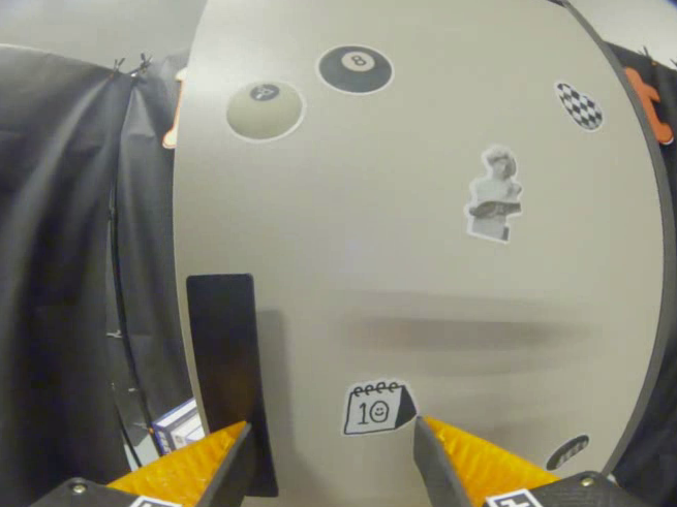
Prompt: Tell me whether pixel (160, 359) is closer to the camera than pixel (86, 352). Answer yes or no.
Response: no

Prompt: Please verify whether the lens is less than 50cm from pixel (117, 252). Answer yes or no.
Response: no

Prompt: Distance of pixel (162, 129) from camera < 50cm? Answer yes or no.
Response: no

